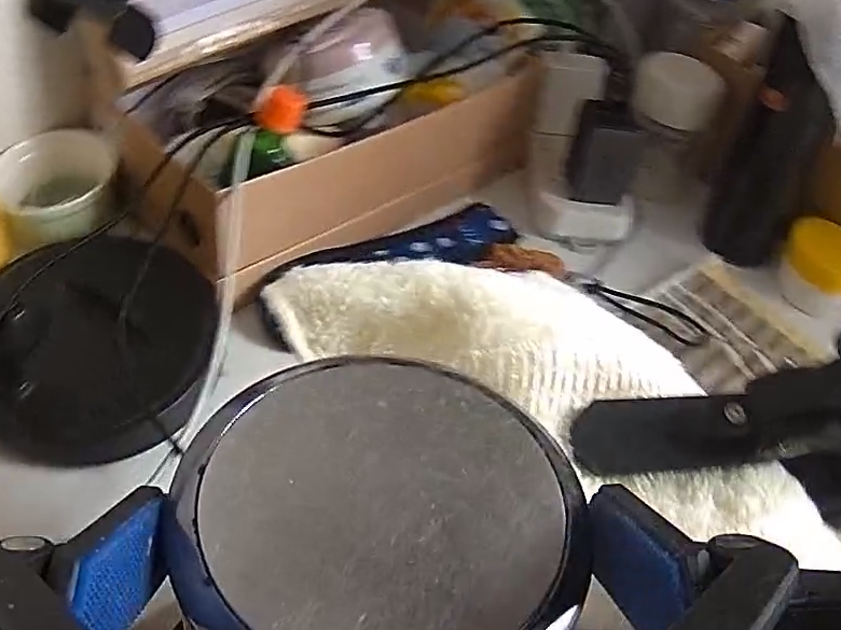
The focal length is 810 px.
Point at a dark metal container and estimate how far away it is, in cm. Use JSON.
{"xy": [385, 520], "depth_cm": 12.8}
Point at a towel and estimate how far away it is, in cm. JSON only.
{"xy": [498, 321], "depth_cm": 20.4}
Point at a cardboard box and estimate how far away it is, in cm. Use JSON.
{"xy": [369, 170], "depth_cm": 49.9}
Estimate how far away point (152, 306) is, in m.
0.460
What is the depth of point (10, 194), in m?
0.515
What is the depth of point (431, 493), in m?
0.133
